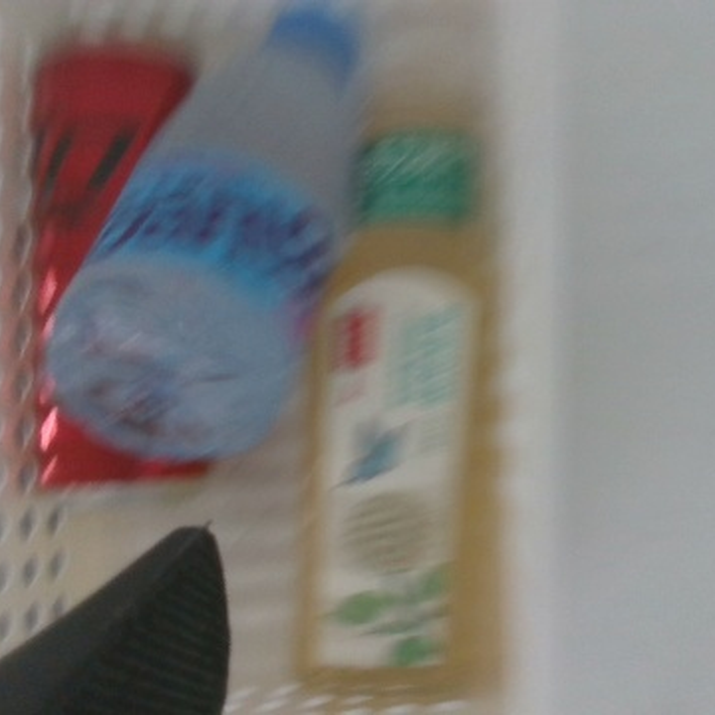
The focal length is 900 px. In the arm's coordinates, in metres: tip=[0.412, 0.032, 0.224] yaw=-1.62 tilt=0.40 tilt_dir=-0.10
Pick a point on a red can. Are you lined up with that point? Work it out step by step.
Red can: pixel (96, 179)
Where the gripper would land: (475, 463)
Gap right in the picture: about -0.119 m
Gap up in the picture: about 0.099 m
Picture right, in the arm's axes = (cos(yaw), sin(yaw)) = (cos(-1.62), sin(-1.62)) = (-0.049, -0.999)
Picture up, in the arm's axes = (-sin(yaw), cos(yaw)) = (0.999, -0.049)
Move = gap right * picture right + gap up * picture up = -0.119 * (-0.049, -0.999) + 0.099 * (0.999, -0.049) = (0.105, 0.114) m
Target = tip + move = (0.412, 0.032) + (0.105, 0.114) = (0.517, 0.146) m
Length of the move = sqrt(0.105^2 + 0.114^2) = 0.155 m
Lined up (within 0.02 m)? 0.155 >= 0.02, so no
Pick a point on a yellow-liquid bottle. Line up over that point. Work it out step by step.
Yellow-liquid bottle: pixel (392, 457)
Where the gripper would land: (475, 463)
Gap right in the picture: about -0.026 m
Gap up in the picture: about 0.008 m
Picture right, in the arm's axes = (cos(yaw), sin(yaw)) = (cos(-1.62), sin(-1.62)) = (-0.049, -0.999)
Picture up, in the arm's axes = (-sin(yaw), cos(yaw)) = (0.999, -0.049)
Move = gap right * picture right + gap up * picture up = -0.026 * (-0.049, -0.999) + 0.008 * (0.999, -0.049) = (0.009, 0.026) m
Target = tip + move = (0.412, 0.032) + (0.009, 0.026) = (0.421, 0.058) m
Length of the move = sqrt(0.009^2 + 0.026^2) = 0.028 m
Lined up already (within 0.02 m)? 0.028 >= 0.02, so no
